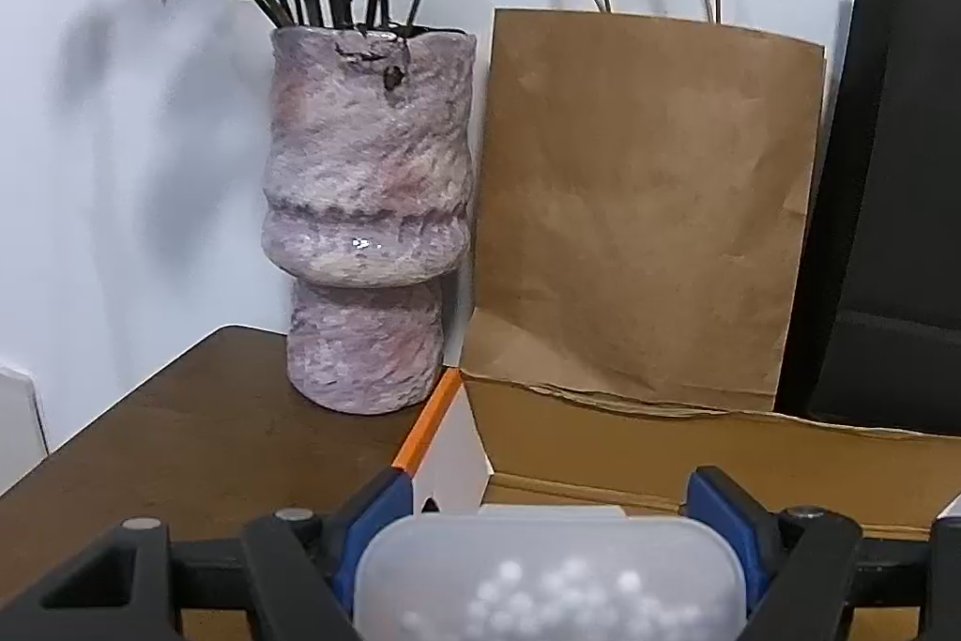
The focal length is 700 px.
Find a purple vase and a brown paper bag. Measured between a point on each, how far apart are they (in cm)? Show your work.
Purple vase: at (371, 162), depth ≈ 37.4 cm
Brown paper bag: at (648, 149), depth ≈ 40.7 cm
Offset in the image plane ≈ 15.8 cm
Depth offset = 40.7 - 37.4 = 3.3 cm
Distance = √(offset in the image plane² + depth offset²) = √(15.8² + 3.3²) = 16.1 cm
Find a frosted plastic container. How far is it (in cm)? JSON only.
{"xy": [491, 590], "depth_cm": 9.5}
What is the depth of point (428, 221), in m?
0.410
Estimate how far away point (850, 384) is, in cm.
37.6
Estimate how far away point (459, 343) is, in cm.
51.4
